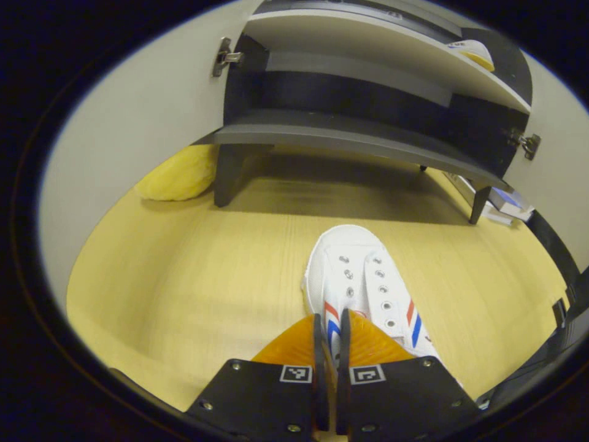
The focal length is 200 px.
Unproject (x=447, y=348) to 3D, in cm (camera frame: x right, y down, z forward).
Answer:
(13.6, 14.1, 10.3)

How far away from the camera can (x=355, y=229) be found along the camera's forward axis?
195 mm

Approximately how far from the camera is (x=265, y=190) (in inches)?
11.29

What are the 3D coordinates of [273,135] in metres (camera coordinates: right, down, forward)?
(-0.023, -0.089, 0.167)

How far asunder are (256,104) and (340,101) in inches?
7.08

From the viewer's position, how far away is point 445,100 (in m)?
0.293

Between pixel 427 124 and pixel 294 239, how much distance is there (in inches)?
17.62

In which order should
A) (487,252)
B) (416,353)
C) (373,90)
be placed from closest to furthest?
(416,353)
(487,252)
(373,90)

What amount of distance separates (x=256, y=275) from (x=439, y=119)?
545 millimetres

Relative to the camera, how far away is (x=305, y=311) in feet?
0.492

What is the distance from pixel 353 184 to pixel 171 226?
29.1cm

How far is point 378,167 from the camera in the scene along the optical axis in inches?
15.21

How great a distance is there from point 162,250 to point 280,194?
0.593 ft

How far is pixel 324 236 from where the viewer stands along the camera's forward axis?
0.190 metres

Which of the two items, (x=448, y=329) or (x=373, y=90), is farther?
(x=373, y=90)

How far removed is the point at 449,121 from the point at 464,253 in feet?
1.292

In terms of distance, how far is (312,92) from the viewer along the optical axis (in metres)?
0.334

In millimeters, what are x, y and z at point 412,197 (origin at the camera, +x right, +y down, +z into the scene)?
(208, -48, 301)

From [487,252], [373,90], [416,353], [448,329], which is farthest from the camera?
[373,90]

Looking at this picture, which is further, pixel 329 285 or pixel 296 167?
pixel 296 167

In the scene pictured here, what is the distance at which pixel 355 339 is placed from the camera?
0.088 metres

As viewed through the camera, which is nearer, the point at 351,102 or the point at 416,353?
the point at 416,353

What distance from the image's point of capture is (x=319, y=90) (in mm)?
330
